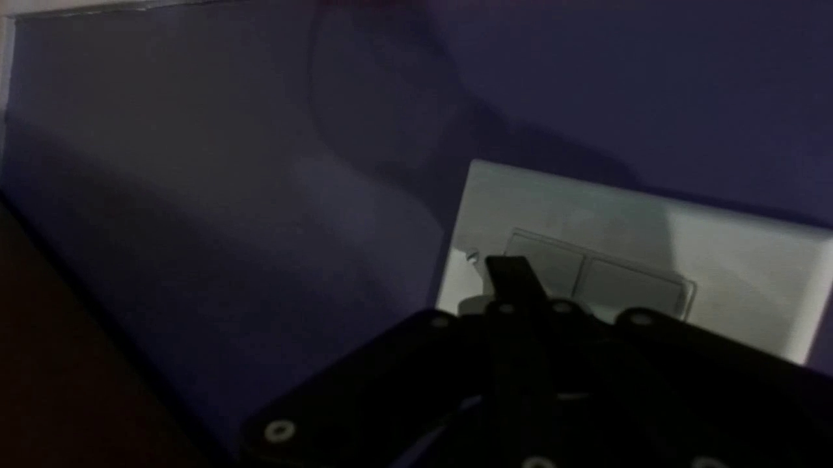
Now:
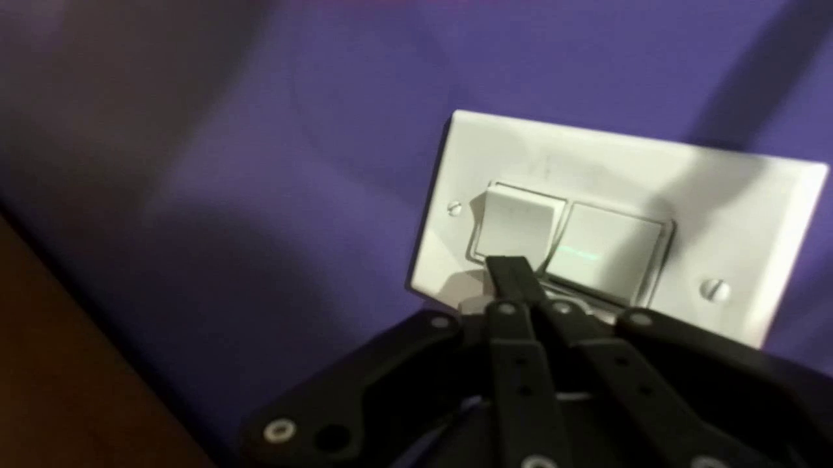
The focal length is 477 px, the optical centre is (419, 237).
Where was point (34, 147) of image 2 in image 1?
[61, 172]
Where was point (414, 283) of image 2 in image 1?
hidden
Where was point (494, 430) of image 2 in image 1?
on the gripper
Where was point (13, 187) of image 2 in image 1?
[40, 210]
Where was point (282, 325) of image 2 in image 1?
[302, 360]
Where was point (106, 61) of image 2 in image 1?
[131, 93]
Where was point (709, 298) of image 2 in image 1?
hidden
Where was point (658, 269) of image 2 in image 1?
hidden
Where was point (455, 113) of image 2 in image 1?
[473, 162]
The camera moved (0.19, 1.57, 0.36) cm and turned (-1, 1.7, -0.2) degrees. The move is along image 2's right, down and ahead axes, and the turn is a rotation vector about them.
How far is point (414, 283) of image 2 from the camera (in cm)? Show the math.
Match in image 1: hidden, so can't triangulate
Depth ≈ 20.2 cm
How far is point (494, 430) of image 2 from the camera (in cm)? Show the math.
Match in image 1: it moves with the camera, so can't triangulate
Depth ≈ 8.0 cm
